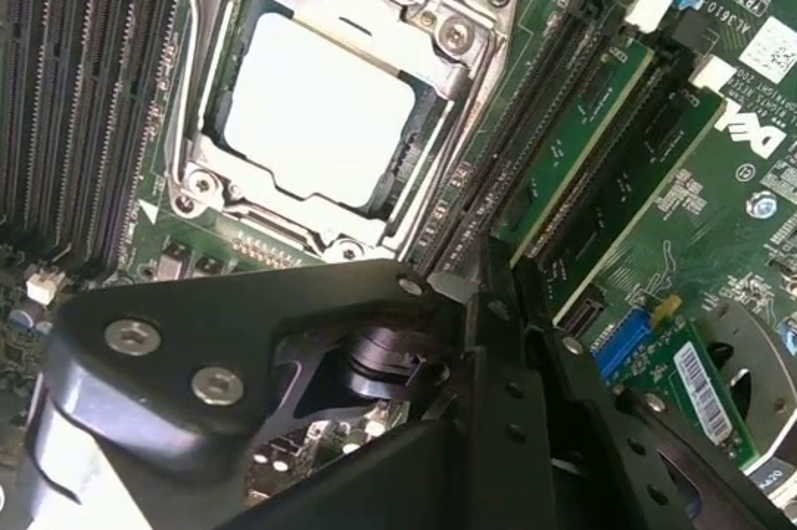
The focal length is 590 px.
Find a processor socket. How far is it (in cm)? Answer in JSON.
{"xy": [348, 77], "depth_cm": 14.7}
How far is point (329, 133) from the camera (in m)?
0.156
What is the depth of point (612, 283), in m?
0.184
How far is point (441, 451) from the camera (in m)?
0.086
